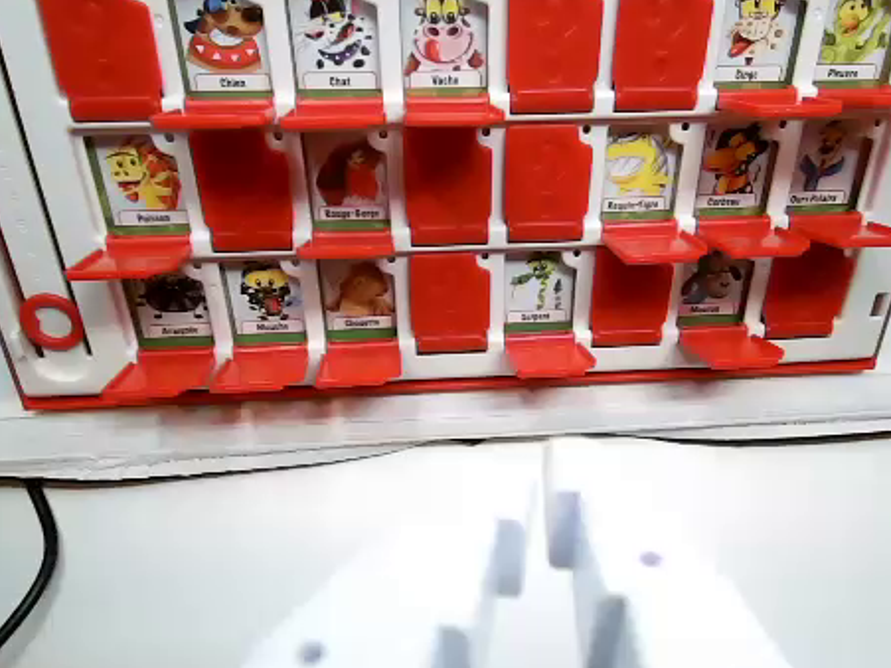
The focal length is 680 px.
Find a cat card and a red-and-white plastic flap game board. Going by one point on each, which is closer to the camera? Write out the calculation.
Cat card: at (338, 38), depth ≈ 20.1 cm
Red-and-white plastic flap game board: at (483, 368), depth ≈ 25.0 cm
Depths: 20.1 < 25.0
Answer: cat card
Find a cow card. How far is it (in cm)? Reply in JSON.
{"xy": [445, 36], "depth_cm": 20.2}
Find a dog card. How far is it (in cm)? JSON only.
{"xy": [228, 38], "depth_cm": 19.8}
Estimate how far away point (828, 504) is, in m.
0.264
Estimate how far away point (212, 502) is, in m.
0.257
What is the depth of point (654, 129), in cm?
21.9
